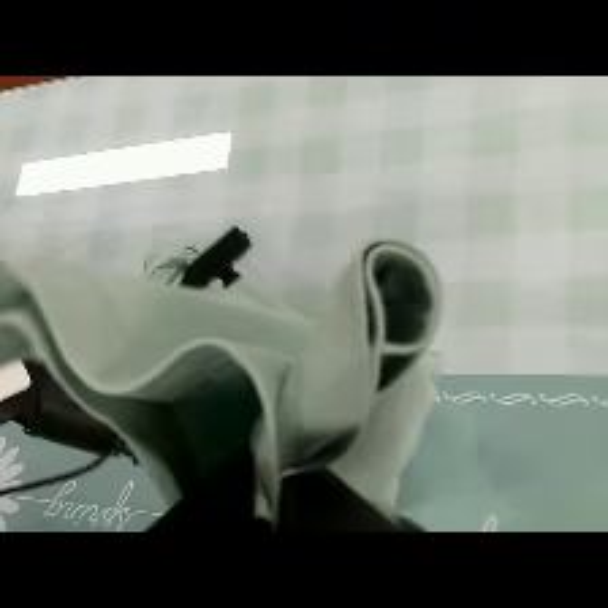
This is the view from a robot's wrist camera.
[request] Range to the spot at (215,226)? Use a full sentence.
[reply] The photo places the spot at (215,226) at a depth of 62.4 centimeters.
[request] Determine whether the spot at (500,291) is located at a distance greater than 100 centimeters from the camera.
[reply] no
[request] Of the spot at (82,226) and the spot at (500,104), which sits deeper in the scene? Use a full sentence.
[reply] Of the spot at (82,226) and the spot at (500,104), the one farther from the camera is the spot at (82,226).
[request] Which is farther away in this picture, the spot at (348,115) or the spot at (508,446)? Use a full sentence.
[reply] Of the spot at (348,115) and the spot at (508,446), the more remote from the camera is the spot at (348,115).
[request] Estimate the distance that separates the spot at (215,226) and the spot at (500,291). Use a full sentence.
[reply] The spot at (500,291) lies at a distance from the spot at (215,226) of about 28.0 centimeters.
